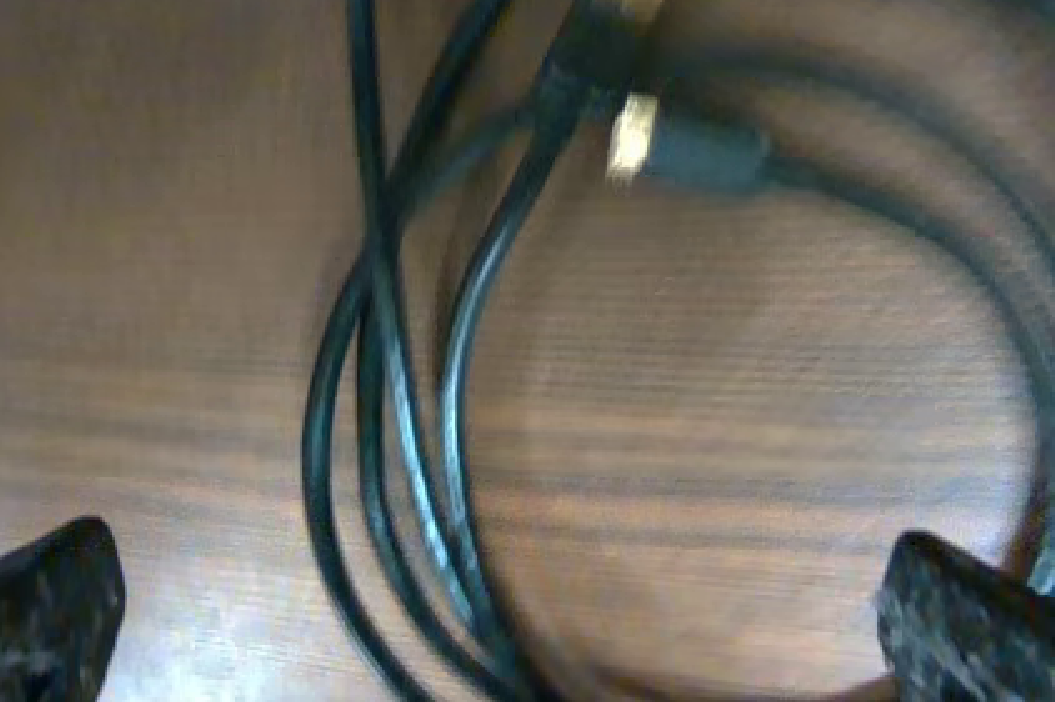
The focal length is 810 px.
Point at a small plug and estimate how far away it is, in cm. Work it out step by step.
Position in the image: (678, 148)
Edge pixels: (614, 136), (769, 161)
Size in pixels = √((769 − 614)² + (161 − 136)²) = 157 px
Real size ≈ 2.9 cm
Depth = focal length × real size / size in pixels = 810 × 2.9 / 157 = 15.0 cm
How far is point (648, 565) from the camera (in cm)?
16.3
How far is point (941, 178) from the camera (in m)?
0.139
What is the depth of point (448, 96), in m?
0.169
